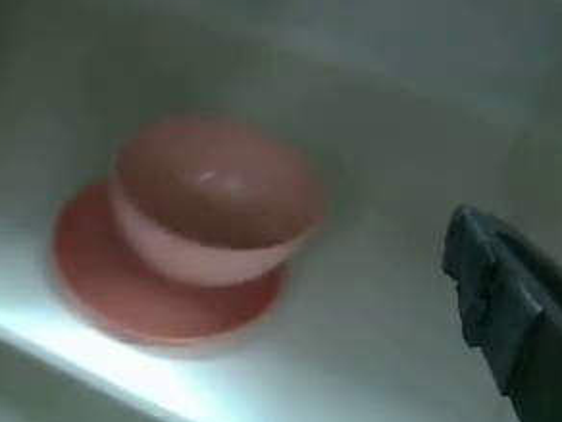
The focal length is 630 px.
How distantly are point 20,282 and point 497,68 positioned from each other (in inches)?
19.64

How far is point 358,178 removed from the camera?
1.714ft

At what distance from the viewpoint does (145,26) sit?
2.011 ft

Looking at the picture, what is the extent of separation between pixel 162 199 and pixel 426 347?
201 millimetres

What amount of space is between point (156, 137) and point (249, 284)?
0.400ft

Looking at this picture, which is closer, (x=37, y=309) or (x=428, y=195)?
(x=37, y=309)

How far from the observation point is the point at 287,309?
1.368ft

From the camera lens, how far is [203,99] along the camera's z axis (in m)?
0.56

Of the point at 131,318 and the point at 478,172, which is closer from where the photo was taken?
the point at 131,318

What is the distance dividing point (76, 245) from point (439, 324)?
247 millimetres

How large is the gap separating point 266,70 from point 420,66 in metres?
0.16

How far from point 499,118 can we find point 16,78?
43.8 centimetres

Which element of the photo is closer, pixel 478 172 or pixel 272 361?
pixel 272 361

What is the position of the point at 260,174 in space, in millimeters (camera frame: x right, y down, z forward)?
(-16, -25, 449)

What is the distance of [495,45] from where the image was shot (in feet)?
2.15

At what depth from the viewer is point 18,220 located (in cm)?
41.9

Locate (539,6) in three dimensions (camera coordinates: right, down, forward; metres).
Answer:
(0.225, -0.181, 0.617)

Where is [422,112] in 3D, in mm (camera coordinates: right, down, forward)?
(123, -87, 600)

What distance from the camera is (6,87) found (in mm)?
517

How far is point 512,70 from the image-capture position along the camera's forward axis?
0.66m

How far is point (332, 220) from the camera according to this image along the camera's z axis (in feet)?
1.58
